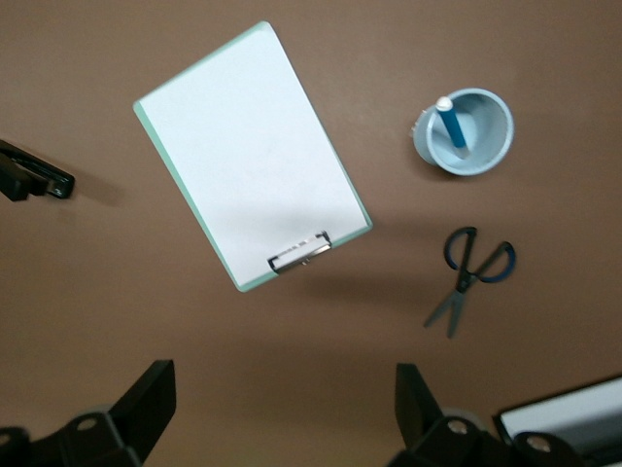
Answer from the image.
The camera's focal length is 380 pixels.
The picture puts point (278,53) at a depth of 19.3 inches.
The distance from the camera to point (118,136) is 21.1 inches.
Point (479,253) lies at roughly 20.4 inches from the camera.
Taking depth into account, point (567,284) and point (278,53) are 19.7 inches apart.
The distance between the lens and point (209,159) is 20.8 inches.
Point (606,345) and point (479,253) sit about 8.9 inches from each other.
